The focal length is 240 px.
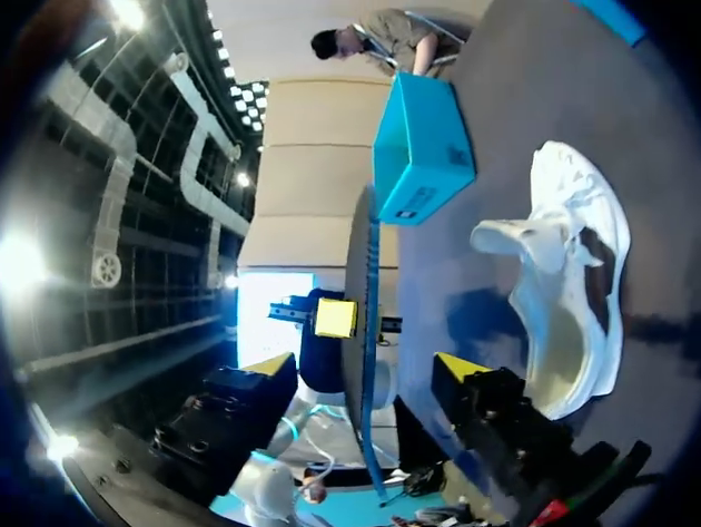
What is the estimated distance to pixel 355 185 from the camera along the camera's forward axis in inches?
92.45

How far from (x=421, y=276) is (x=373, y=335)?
0.631 m

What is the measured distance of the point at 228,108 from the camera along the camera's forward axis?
13.658 ft

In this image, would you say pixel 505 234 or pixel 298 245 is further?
pixel 298 245

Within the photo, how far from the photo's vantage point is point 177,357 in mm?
3864

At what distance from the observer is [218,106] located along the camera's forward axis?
4026 millimetres

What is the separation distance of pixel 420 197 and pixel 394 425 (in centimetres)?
88.1

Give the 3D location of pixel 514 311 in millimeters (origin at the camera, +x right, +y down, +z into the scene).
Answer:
(252, 73, 292)

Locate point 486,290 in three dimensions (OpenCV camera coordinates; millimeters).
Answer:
(246, 48, 372)

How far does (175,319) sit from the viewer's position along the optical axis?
396.1 cm

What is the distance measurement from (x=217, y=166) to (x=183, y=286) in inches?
119.60

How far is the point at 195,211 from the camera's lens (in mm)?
4477

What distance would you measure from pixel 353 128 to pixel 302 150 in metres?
0.606

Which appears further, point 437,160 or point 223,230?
point 223,230

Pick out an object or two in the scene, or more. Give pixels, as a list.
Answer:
- insole (361, 285)
- white shoe (572, 285)

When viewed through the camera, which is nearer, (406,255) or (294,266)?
(406,255)

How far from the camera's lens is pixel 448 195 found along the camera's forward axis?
492 millimetres

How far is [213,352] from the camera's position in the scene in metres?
5.078
